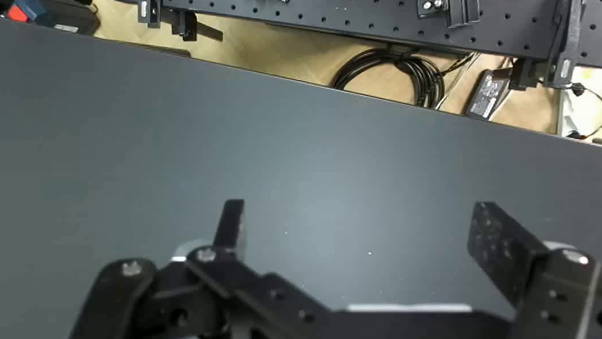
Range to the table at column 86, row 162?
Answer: Approx. 25.0 inches
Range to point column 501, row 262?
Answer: Approx. 5.5 inches
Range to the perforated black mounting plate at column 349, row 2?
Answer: Approx. 20.6 inches
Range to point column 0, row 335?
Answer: Approx. 29.6 inches
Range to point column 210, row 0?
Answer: Approx. 22.0 inches
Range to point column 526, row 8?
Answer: Approx. 19.3 inches
